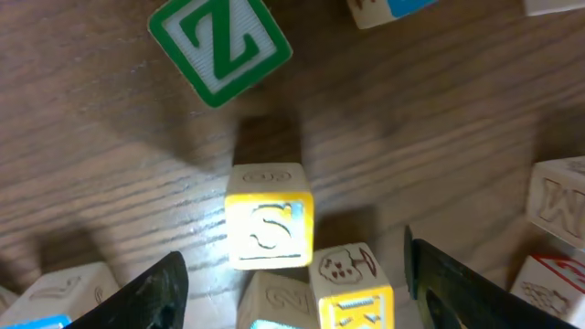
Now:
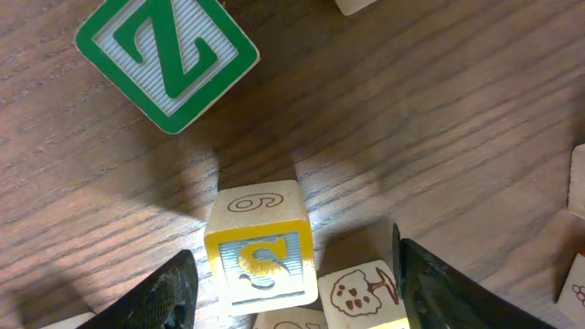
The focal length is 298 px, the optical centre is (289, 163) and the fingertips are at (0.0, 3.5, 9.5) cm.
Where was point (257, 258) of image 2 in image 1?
[266, 221]
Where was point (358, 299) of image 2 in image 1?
[342, 271]
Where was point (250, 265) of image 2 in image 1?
[260, 227]
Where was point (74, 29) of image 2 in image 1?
[135, 12]
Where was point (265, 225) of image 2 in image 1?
[276, 194]
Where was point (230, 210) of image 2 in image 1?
[246, 180]
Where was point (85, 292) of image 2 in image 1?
[101, 244]
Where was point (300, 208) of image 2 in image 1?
[305, 186]
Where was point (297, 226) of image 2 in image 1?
[303, 199]
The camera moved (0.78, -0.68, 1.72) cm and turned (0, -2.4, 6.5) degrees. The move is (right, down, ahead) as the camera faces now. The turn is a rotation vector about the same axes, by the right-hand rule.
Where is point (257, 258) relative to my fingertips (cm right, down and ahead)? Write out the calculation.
Same point in image 1: (266, 221)
Lens distortion: small
With the camera's turn undone = (266, 221) rotated by (0, 2.4, -6.5) degrees = (285, 222)
Parallax in y = 222 - 258 = -36 px
Pixels from centre = 222 - 163 = 59 px
Depth = (focal length * move down - pixels from centre * move ahead) / parallax = (298 * (-0.68) - 59 * 1.72) / (-36) = (-202.64 - 101.48) / (-36) = -304.12 / (-36) = 8.4 cm
Right of the camera = (x - centre x) * depth / focal length = (257 - 289) * 8.4 / 298 = -0.9 cm
Down from the camera = (y - centre y) * depth / focal length = (258 - 163) * 8.4 / 298 = 2.7 cm
From the fingertips = (right, down, depth) - fingertips = (-0.9, 2.7, 8.4) - (0.0, 3.5, 9.5) = (-0.9, -0.8, -1.1) cm
If I closed now, would that point be between the fingertips? maybe
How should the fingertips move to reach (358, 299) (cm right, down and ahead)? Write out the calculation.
Same point in image 1: (342, 271)
Lens distortion: small
With the camera's turn undone = (342, 271) rotated by (0, 2.4, -6.5) degrees = (367, 265)
Parallax in y = 265 - 299 = -34 px
Pixels from centre = 265 - 163 = 102 px
Depth = (focal length * move down - pixels from centre * move ahead) / parallax = (298 * (-0.68) - 102 * 1.72) / (-34) = (-202.64 - 175.44) / (-34) = -378.08 / (-34) = 11.1 cm
Right of the camera = (x - centre x) * depth / focal length = (358 - 289) * 11.1 / 298 = 2.6 cm
Down from the camera = (y - centre y) * depth / focal length = (299 - 163) * 11.1 / 298 = 5.1 cm
From the fingertips = (right, down, depth) - fingertips = (2.6, 5.1, 11.1) - (0.0, 3.5, 9.5) = (2.6, 1.6, 1.6) cm
If I closed now, would that point be between the fingertips? no
